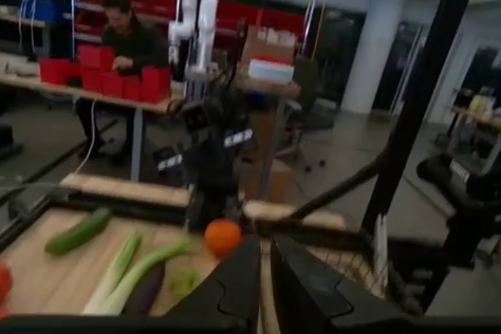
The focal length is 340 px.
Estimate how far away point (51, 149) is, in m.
3.21
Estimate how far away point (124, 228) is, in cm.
74.0
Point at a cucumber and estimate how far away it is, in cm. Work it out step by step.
Position in the image: (92, 225)
Endpoints: (49, 252), (110, 214)
Apparent span = √((110 - 49)² + (252 - 214)²) = 72 px
Actual span ≈ 14.4 cm
Depth = focal length × actual span / apparent span = 340 × 14.4 / 72 = 68.0 cm
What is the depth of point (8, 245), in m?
0.62
